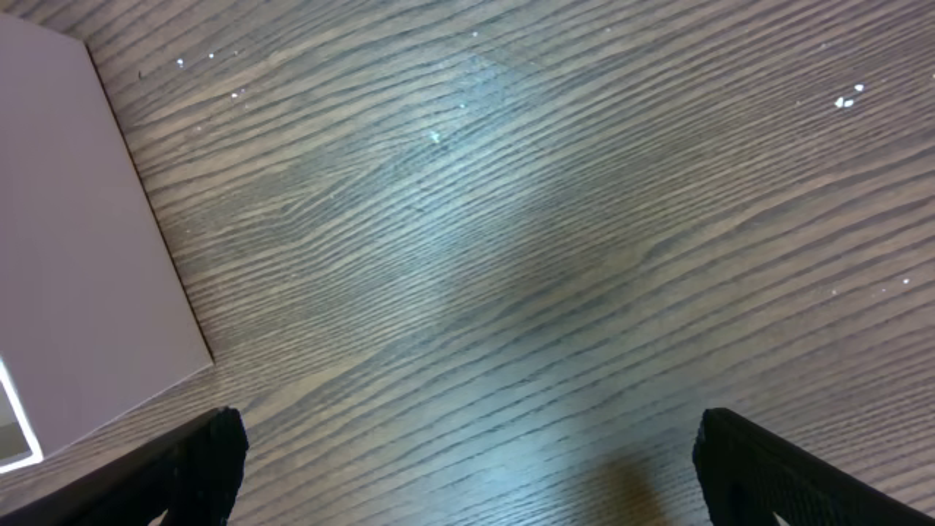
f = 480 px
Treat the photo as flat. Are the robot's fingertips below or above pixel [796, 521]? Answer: above
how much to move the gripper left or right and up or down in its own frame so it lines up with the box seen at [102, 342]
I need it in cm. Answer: left 15.5 centimetres, then down 4.4 centimetres
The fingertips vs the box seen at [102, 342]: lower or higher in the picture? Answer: lower
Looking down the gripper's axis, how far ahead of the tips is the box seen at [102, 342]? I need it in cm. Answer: 9.6 centimetres
